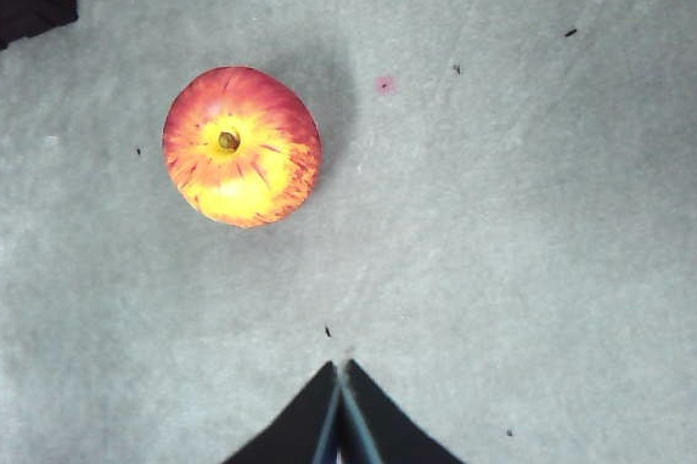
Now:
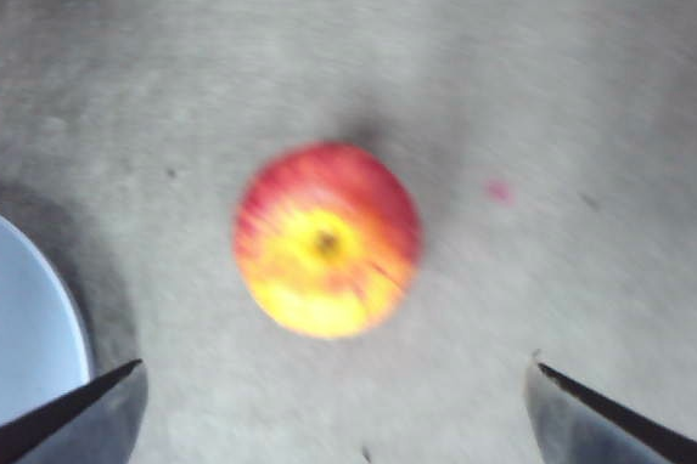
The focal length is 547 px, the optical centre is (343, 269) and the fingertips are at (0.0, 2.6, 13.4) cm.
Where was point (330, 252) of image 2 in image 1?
[232, 146]
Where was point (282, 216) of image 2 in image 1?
[191, 128]
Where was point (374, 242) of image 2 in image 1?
[263, 129]
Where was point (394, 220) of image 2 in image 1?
[278, 110]
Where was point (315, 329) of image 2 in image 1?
[236, 212]
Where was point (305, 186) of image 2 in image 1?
[203, 100]
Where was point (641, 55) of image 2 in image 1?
out of view
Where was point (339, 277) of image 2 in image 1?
[242, 163]
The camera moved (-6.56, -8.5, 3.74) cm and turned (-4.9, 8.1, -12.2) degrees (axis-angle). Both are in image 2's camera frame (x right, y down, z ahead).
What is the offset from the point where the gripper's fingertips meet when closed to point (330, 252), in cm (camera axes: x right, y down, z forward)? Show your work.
Same point in image 1: (232, 146)
Lens distortion: small
Without the rotation = (232, 146) rotated by (4.9, -8.1, 12.2) degrees = (181, 60)
Disparity in y = 60 - 252 = -192 px
Pixels from centre = 60 - 269 = -209 px
Depth = (focal length * move down - pixels from centre * move ahead) / disparity = (547 * (-8.5) - (-209) * 3.74) / (-192) = (-4649.5 - (-781.66)) / (-192) = -3867.84 / (-192) = 20.1 cm
Right of the camera = (x - centre x) * depth / focal length = (330 - 343) * 20.1 / 547 = -0.5 cm
Down from the camera = (y - centre y) * depth / focal length = (252 - 269) * 20.1 / 547 = -0.6 cm
From the fingertips = (right, down, depth) - fingertips = (-0.5, -0.6, 20.1) - (0.0, 2.6, 13.4) = (-0.5, -3.2, 6.7) cm
Between the fingers? no
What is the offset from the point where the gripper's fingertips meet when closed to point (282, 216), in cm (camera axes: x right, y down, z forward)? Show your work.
Same point in image 1: (191, 128)
Lens distortion: small
Without the rotation = (191, 128) rotated by (4.9, -8.1, 12.2) degrees = (140, 29)
Disparity in y = 29 - 216 = -187 px
Pixels from centre = 29 - 269 = -240 px
Depth = (focal length * move down - pixels from centre * move ahead) / disparity = (547 * (-8.5) - (-240) * 3.74) / (-187) = (-4649.5 - (-897.6)) / (-187) = -3751.9 / (-187) = 20.1 cm
Right of the camera = (x - centre x) * depth / focal length = (282 - 343) * 20.1 / 547 = -2.2 cm
Down from the camera = (y - centre y) * depth / focal length = (216 - 269) * 20.1 / 547 = -1.9 cm
From the fingertips = (right, down, depth) - fingertips = (-2.2, -1.9, 20.1) - (0.0, 2.6, 13.4) = (-2.2, -4.5, 6.7) cm
Between the fingers? no
